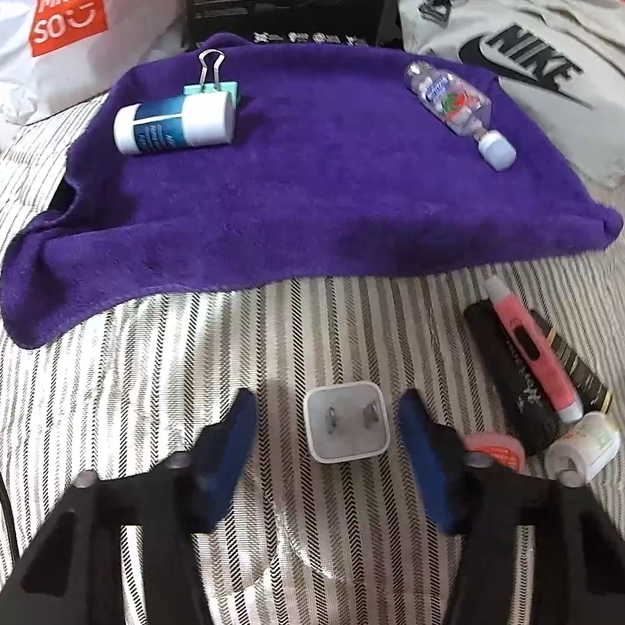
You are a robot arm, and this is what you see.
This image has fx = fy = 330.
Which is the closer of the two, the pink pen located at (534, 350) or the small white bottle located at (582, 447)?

the small white bottle

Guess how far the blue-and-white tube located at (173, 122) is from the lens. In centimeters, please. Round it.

16 centimeters

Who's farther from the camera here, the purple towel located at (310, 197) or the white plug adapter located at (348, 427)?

the purple towel

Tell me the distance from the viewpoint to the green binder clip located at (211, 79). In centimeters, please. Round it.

19 centimeters

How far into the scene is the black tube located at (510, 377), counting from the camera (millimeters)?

132 millimeters

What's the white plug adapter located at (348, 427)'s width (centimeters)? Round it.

3 centimeters

